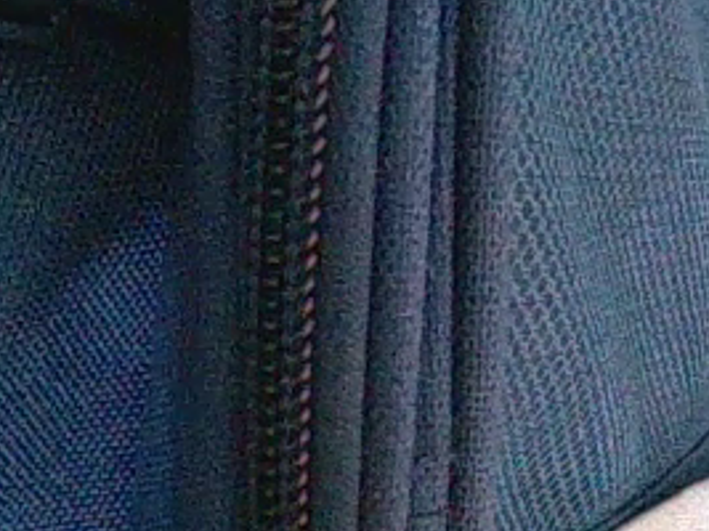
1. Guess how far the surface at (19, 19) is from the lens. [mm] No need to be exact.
Roughly 98 mm.
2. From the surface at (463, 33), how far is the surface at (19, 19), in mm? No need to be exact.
Approximately 41 mm.
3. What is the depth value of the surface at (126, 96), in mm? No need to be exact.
Close to 105 mm.
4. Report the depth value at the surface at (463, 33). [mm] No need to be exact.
93 mm from the camera.
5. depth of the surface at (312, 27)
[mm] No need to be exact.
80 mm or so.
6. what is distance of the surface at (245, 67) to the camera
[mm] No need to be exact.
The depth is 82 mm.
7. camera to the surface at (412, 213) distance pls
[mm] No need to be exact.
Looks like 84 mm.
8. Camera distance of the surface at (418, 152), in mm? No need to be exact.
Maybe 84 mm.
